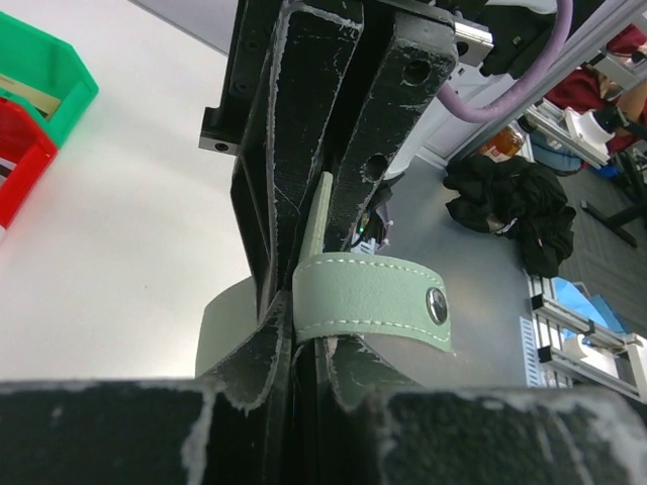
Input: Pixel (272, 83) is how far from the camera? Use meters. Tell me briefly.
Output: 0.129 metres from the camera.
Input: Is pixel (596, 231) less than 1 metre away from where the picture was taken? True or false?
Output: False.
Input: What's the front-to-back distance from pixel (391, 173) to pixel (625, 249), relative to the camera? Use meters. Tell me briefly.
Output: Something like 2.578 metres.
Input: From where the camera stands, is pixel (578, 263) or pixel (322, 349) closer? Tell me briefly.
Output: That's pixel (322, 349).
